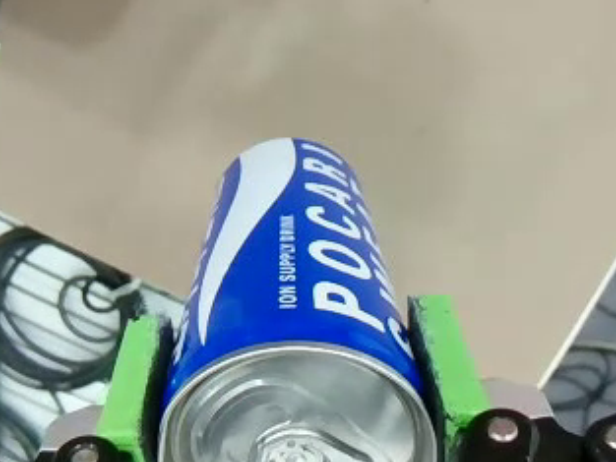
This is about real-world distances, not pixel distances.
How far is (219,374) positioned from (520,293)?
1.456ft

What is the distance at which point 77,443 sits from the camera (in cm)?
10.4

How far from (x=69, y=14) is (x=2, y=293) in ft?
1.072

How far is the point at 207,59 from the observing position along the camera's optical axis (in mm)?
458

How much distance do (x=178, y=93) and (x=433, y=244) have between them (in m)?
0.207

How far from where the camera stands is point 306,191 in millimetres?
166

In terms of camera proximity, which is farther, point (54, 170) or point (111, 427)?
point (54, 170)

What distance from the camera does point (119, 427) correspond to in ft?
0.363

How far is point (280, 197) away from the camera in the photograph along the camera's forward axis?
0.162m

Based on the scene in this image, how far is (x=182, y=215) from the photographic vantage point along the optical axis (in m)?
0.494

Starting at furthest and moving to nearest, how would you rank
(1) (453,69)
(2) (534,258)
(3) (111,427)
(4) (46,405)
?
(4) (46,405) > (2) (534,258) > (1) (453,69) > (3) (111,427)

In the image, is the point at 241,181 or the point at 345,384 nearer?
the point at 345,384

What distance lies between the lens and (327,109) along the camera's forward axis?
1.545ft

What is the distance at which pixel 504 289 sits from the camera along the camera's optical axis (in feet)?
1.706

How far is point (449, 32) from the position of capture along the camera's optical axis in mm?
456

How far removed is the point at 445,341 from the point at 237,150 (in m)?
0.367

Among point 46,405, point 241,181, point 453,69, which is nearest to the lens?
point 241,181

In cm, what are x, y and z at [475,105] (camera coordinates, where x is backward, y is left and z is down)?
(-47.3, -11.4, -8.5)

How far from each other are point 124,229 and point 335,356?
0.407 metres

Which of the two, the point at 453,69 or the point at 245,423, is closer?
the point at 245,423

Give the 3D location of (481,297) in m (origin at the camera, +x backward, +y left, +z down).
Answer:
(-0.521, -0.128, 0.051)

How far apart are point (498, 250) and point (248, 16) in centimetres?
24.3

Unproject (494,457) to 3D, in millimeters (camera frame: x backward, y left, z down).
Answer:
(-96, -26, 32)
